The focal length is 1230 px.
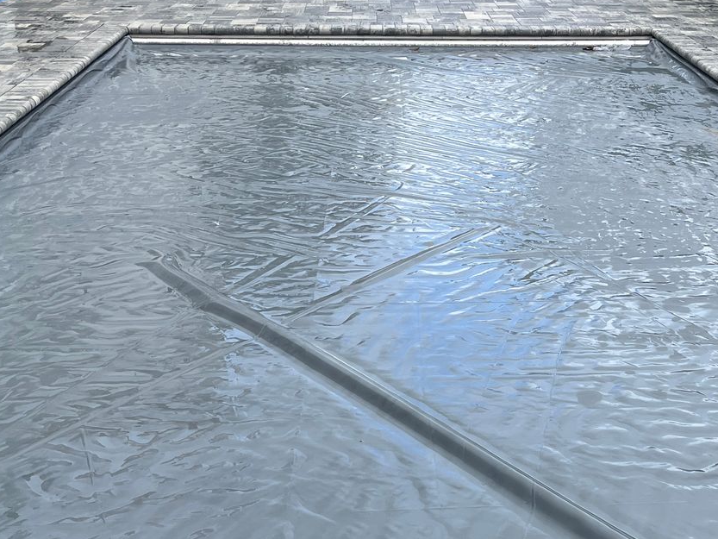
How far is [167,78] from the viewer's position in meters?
8.41

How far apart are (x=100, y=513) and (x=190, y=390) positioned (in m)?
0.75

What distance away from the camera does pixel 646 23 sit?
9.95 m

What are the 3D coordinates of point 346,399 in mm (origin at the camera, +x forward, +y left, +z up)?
(3762, 38, -398)

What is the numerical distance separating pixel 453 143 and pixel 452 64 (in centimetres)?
229

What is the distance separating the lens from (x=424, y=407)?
12.1 feet

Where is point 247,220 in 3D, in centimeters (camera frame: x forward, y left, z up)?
(545, 47, 21)

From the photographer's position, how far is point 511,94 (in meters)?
7.79

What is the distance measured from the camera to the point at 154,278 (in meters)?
4.78

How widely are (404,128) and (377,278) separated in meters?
2.36

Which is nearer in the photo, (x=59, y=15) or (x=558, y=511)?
(x=558, y=511)

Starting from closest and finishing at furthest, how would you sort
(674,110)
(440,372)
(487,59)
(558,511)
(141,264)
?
(558,511) < (440,372) < (141,264) < (674,110) < (487,59)

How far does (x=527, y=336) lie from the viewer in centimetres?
415

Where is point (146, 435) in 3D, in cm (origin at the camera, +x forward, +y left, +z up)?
(358, 60, -48)

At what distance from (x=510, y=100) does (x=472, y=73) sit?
0.90 m

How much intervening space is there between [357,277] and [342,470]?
1498mm

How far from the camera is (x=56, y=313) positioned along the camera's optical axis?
4485 mm

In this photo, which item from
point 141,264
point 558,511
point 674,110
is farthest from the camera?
point 674,110

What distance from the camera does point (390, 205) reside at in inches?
221

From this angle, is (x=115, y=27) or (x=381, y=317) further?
(x=115, y=27)

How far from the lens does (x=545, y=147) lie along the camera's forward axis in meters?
6.52

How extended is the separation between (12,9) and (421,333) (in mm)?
7622

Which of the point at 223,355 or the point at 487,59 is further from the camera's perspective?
the point at 487,59
